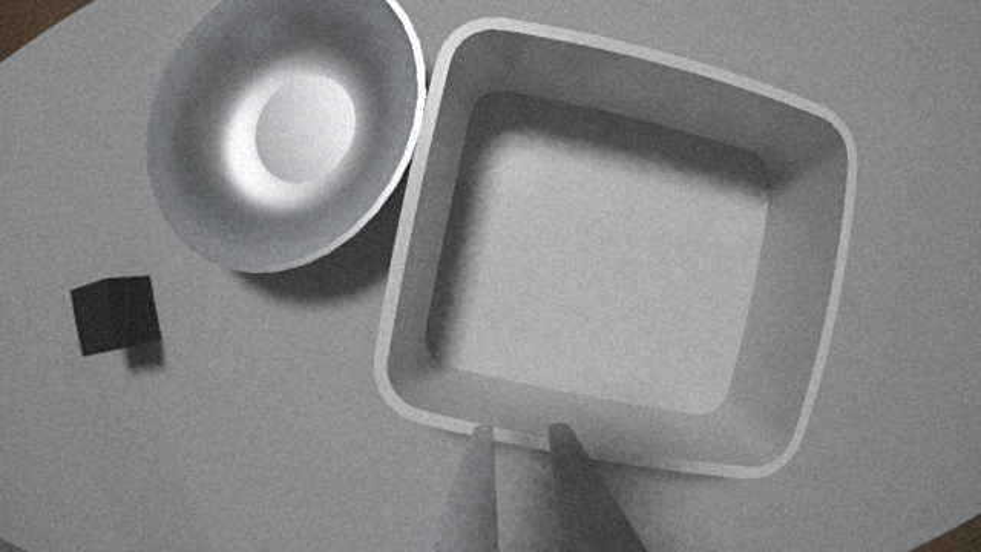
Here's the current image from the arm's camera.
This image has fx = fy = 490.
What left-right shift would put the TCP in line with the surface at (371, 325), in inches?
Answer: 2.7 inches left to line up with the surface at (371, 325).
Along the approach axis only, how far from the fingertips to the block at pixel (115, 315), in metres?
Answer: Roughly 0.103 metres ahead of the tips.
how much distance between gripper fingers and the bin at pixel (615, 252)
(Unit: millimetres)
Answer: My estimate: 141 millimetres.
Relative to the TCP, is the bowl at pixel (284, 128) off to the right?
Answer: No.
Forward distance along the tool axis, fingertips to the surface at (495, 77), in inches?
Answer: Around 6.0 inches to go.
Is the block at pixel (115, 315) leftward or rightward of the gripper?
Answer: Going by the photo, left.
